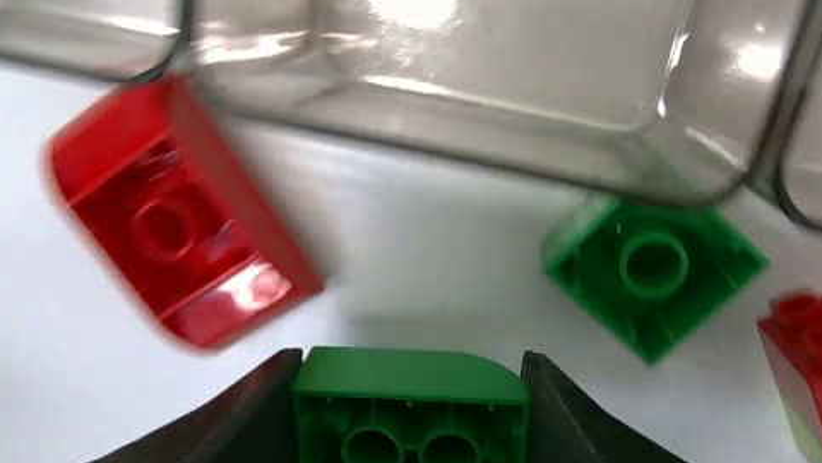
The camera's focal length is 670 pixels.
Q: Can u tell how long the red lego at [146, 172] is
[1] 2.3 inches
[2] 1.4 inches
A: 1
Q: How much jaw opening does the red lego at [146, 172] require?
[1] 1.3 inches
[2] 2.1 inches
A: 1
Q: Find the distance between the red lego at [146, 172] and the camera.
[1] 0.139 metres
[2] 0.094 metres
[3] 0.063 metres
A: 1
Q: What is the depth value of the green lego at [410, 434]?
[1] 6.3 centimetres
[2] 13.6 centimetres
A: 2
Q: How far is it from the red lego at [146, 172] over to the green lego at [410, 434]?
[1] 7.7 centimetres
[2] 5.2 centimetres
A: 1
